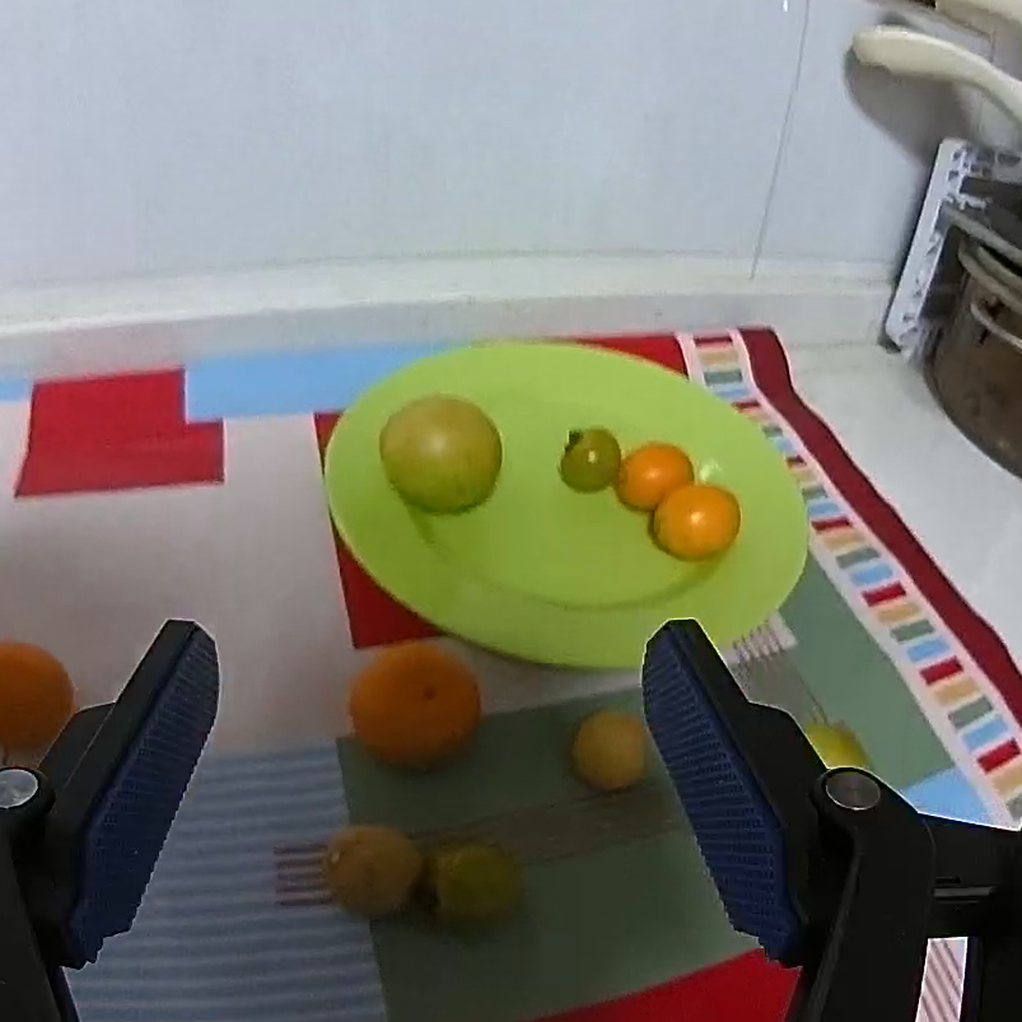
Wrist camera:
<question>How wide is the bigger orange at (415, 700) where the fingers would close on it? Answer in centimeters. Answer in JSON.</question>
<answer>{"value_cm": 4.1}</answer>
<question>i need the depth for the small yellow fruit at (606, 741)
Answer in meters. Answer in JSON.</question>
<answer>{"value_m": 0.232}</answer>
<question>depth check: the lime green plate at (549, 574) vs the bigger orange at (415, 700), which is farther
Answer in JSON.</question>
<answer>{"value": "lime green plate"}</answer>
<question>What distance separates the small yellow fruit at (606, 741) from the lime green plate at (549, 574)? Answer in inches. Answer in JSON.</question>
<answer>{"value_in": 3.6}</answer>
